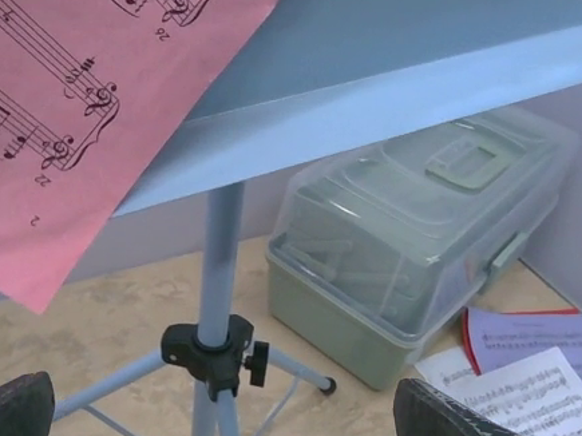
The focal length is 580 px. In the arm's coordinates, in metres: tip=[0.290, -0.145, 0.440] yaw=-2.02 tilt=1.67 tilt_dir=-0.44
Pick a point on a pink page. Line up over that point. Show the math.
Pink page: pixel (87, 50)
Where the gripper would land: below the picture
Offset right in the picture ≈ -0.042 m
Offset up in the picture ≈ 0.066 m
Picture right, in the arm's axes = (cos(yaw), sin(yaw)) = (cos(-2.02), sin(-2.02)) = (-0.434, -0.901)
Picture up, in the arm's axes = (-sin(yaw), cos(yaw)) = (0.901, -0.434)
Move = offset right * picture right + offset up * picture up = -0.042 * (-0.434, -0.901) + 0.066 * (0.901, -0.434) = (0.078, 0.009) m
Target = tip + move = (0.290, -0.145) + (0.078, 0.009) = (0.368, -0.136) m
Length of the move = sqrt(0.078^2 + 0.009^2) = 0.079 m
Lined up before the move (within 0.02 m)? 0.079 >= 0.02, so no
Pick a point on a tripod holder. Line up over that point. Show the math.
Tripod holder: pixel (209, 347)
Where the gripper would land: below the picture
Offset right in the picture ≈ -0.003 m
Offset up in the picture ≈ 0.156 m
Picture right, in the arm's axes = (cos(yaw), sin(yaw)) = (cos(-2.02), sin(-2.02)) = (-0.434, -0.901)
Picture up, in the arm's axes = (-sin(yaw), cos(yaw)) = (0.901, -0.434)
Move = offset right * picture right + offset up * picture up = -0.003 * (-0.434, -0.901) + 0.156 * (0.901, -0.434) = (0.142, -0.065) m
Target = tip + move = (0.290, -0.145) + (0.142, -0.065) = (0.432, -0.210) m
Length of the move = sqrt(0.142^2 + (-0.065)^2) = 0.156 m
Lined up before the move (within 0.02 m)? 0.156 >= 0.02, so no
